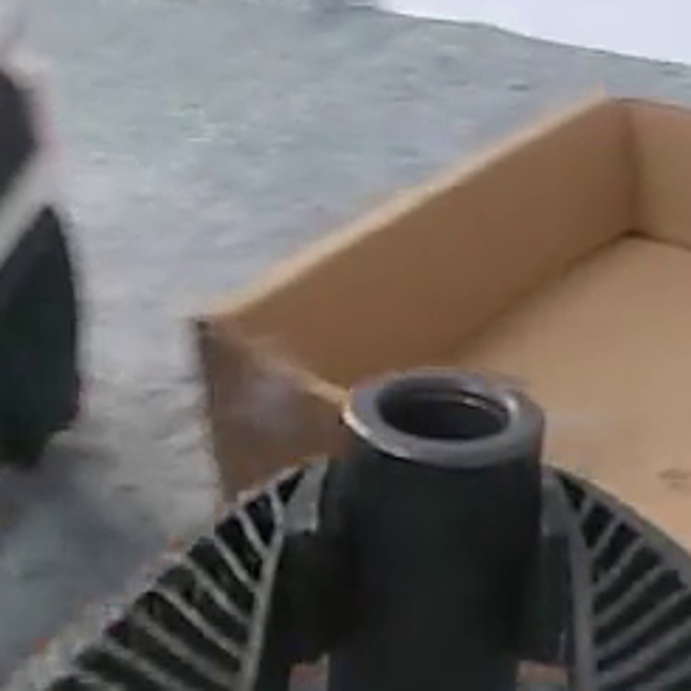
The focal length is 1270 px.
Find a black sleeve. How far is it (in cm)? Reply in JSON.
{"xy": [430, 641], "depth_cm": 11.2}
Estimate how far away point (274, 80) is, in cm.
46.3
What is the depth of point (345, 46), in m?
0.497
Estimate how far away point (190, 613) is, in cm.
9.3
